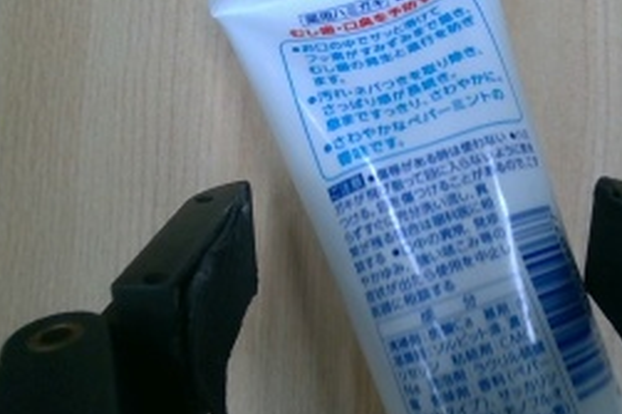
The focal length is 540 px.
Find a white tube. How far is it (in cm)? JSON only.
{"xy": [410, 127], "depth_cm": 9.5}
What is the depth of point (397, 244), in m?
0.092
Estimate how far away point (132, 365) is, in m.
0.066
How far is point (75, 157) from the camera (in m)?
0.119
